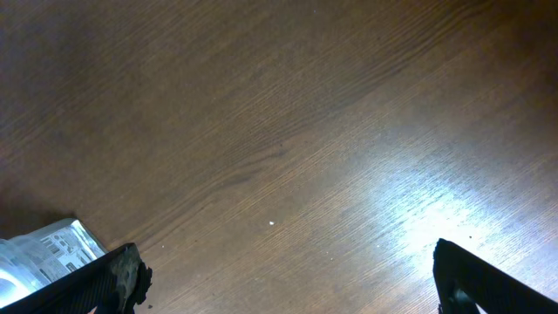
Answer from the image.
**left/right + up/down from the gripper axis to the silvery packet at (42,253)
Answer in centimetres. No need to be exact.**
Left by 21 centimetres, down by 12 centimetres

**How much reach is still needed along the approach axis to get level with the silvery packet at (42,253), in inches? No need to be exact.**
5 inches

